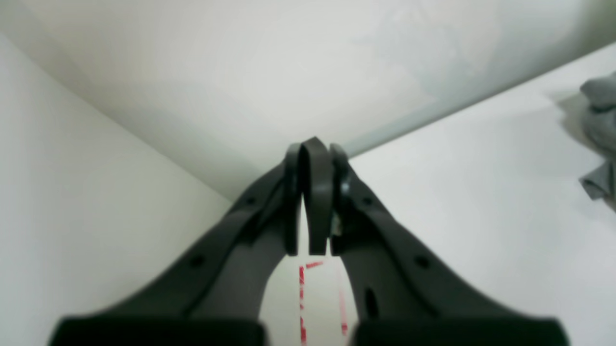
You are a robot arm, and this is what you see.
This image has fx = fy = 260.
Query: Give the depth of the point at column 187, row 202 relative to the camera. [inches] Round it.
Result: Maybe 27 inches.
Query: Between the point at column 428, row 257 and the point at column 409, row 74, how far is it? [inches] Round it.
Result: 20 inches
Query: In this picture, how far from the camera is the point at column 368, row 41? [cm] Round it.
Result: It's roughly 45 centimeters from the lens.
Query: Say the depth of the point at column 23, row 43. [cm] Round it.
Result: Its depth is about 45 centimeters.
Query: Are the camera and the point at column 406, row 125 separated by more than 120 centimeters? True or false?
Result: false
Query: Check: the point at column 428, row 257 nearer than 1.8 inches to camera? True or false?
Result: false
